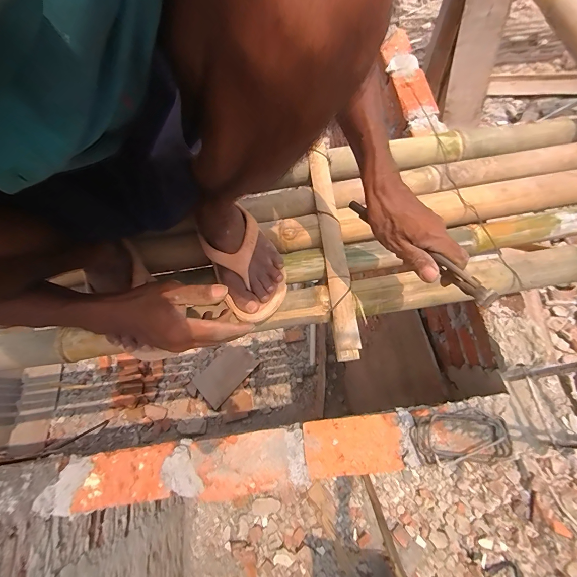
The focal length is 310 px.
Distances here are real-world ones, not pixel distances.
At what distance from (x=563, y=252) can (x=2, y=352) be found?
93.7cm

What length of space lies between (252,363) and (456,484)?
1586 millimetres

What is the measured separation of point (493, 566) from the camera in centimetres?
187.8

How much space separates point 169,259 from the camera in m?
0.556

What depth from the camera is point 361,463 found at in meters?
0.481

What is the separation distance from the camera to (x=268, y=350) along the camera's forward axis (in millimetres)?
2409

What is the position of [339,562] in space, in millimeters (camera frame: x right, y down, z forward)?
(313, 1675, 1901)

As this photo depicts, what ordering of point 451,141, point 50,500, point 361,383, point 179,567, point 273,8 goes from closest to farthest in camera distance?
point 273,8
point 50,500
point 451,141
point 361,383
point 179,567

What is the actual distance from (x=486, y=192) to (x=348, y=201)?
0.796ft

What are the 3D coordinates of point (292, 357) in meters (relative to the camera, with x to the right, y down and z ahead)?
(0.029, 0.524, 2.368)

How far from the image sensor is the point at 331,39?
142 millimetres

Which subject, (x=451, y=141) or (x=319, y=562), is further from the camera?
(x=319, y=562)

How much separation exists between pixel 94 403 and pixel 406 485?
2352mm

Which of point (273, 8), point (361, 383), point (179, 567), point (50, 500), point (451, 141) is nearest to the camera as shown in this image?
point (273, 8)

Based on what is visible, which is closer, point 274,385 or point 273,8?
point 273,8

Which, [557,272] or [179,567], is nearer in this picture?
[557,272]

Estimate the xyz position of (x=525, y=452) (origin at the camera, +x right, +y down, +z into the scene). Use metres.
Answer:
(0.355, 0.246, 0.464)

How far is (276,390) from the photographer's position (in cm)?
230.8

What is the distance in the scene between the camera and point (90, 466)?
0.496m

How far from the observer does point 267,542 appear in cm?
194.6

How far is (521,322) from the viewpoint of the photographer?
0.521 m

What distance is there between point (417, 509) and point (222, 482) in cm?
208.8

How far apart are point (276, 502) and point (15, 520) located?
149.6cm
